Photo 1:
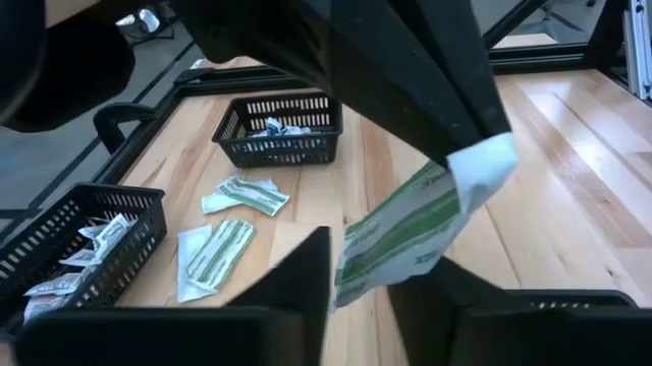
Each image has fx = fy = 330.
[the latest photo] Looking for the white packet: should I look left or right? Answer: left
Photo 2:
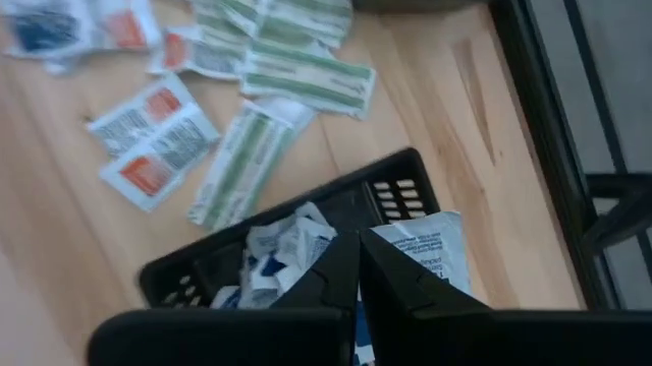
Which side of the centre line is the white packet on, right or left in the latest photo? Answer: left
